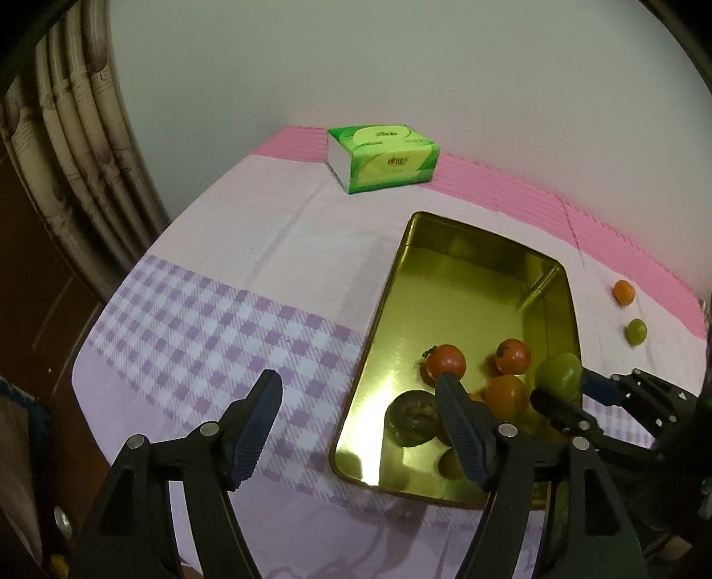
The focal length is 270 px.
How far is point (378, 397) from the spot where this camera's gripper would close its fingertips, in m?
0.077

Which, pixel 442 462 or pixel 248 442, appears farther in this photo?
pixel 442 462

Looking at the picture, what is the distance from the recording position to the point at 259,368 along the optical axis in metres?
0.204

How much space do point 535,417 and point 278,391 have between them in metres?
0.213

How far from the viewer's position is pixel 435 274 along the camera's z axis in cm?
26.5

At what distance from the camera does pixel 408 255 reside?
27.5 cm

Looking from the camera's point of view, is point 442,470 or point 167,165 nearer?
point 442,470

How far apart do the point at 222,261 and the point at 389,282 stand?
18.0 cm

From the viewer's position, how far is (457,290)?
0.256 meters

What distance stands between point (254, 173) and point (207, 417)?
1.119ft

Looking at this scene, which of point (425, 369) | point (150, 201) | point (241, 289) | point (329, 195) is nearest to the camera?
point (425, 369)

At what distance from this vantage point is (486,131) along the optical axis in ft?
1.212

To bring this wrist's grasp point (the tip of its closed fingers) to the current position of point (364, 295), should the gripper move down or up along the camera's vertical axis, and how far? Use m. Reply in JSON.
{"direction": "up", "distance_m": 0.040}

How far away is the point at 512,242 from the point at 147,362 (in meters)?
0.370

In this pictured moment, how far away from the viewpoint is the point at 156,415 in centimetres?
17.0

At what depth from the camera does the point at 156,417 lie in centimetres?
17.0

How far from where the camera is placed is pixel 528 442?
6.4 cm

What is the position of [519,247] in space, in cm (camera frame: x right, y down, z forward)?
(16.2, -5.4, 23.6)

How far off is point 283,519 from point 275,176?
403 millimetres

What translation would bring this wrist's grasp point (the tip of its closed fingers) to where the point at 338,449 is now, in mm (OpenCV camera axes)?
(-13, 70, 43)

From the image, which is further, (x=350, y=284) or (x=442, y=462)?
(x=350, y=284)

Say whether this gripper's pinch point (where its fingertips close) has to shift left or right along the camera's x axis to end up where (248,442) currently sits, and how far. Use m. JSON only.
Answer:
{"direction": "left", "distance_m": 0.035}

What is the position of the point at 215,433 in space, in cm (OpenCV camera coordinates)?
(-4.5, 4.2, 7.1)

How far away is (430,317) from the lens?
237 mm

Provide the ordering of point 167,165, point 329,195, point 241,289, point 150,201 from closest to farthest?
1. point 241,289
2. point 329,195
3. point 167,165
4. point 150,201

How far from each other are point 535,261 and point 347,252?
19.8 cm

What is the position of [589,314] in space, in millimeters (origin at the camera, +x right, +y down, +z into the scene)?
(293, 16, 252)
